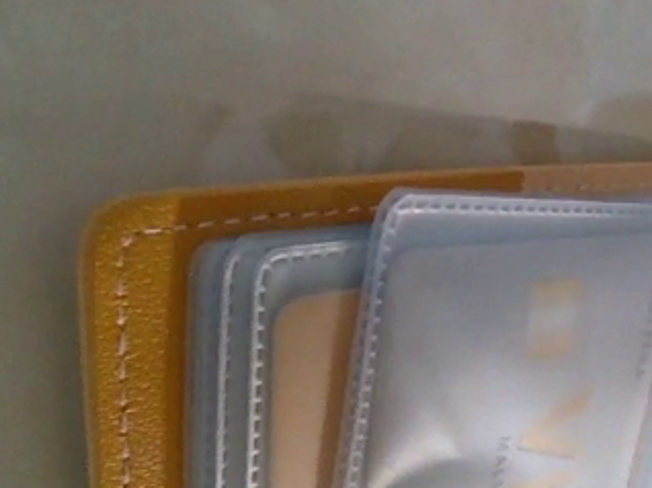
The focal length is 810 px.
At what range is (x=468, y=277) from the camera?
0.330 ft

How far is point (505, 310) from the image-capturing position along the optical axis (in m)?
0.105

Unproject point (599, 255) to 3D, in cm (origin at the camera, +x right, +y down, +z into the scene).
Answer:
(3.9, 0.2, 11.2)

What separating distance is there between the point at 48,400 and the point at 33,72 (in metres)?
0.033

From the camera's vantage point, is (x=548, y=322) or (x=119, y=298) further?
(x=548, y=322)

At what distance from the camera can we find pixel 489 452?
10.9 cm

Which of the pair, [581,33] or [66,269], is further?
[581,33]

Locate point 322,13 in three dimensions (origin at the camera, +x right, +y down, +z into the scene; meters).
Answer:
(0.000, -0.026, 0.092)

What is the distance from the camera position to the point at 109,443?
0.085m

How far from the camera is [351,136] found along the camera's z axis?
98mm

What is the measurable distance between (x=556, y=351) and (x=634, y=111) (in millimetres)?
40

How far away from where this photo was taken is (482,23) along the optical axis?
0.103 m

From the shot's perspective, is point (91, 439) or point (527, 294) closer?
point (91, 439)

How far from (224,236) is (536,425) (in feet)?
0.185

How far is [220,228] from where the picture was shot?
0.084 metres

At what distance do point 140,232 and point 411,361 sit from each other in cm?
3.7

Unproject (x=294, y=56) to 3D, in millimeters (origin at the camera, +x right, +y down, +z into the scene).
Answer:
(-3, -21, 92)

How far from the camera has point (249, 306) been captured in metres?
0.086

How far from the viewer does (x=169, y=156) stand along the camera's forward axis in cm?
8.8

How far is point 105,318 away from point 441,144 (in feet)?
0.157
